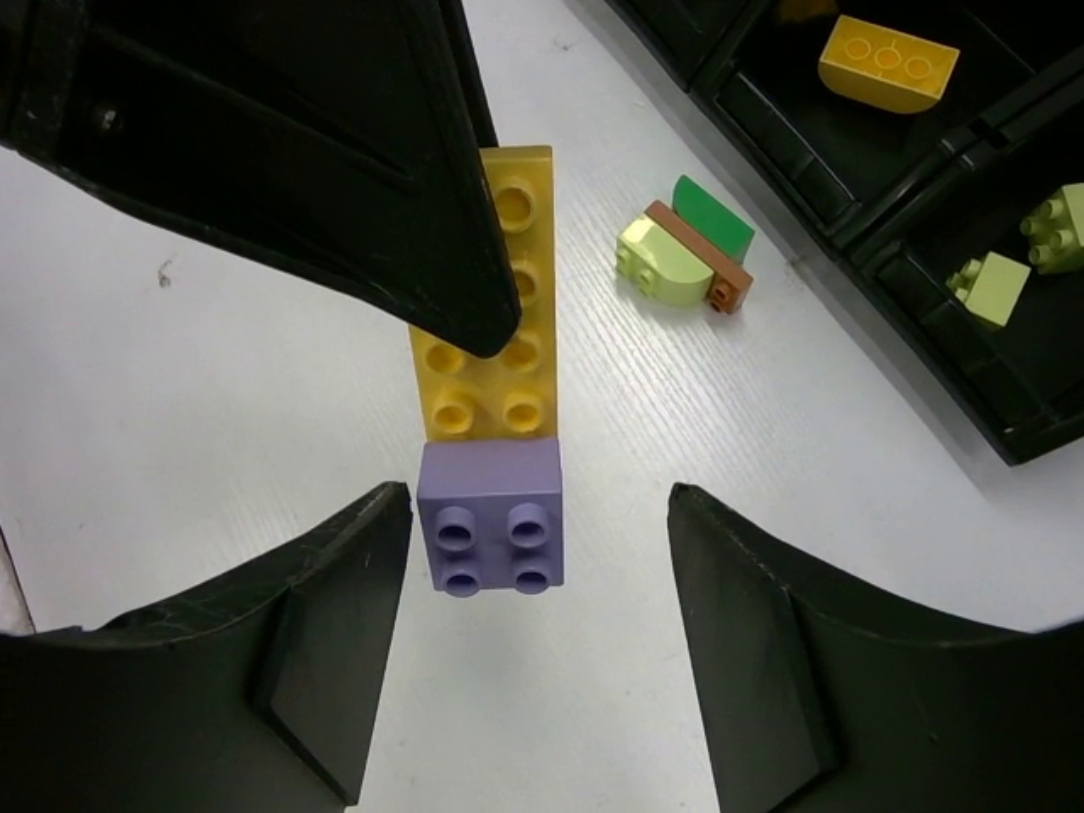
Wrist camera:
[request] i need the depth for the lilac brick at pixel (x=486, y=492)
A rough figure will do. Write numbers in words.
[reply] one hundred thirty-eight millimetres
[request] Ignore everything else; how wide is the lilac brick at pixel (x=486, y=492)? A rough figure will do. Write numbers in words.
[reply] thirty millimetres
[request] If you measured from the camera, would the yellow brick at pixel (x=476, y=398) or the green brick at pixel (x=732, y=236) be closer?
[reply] the yellow brick
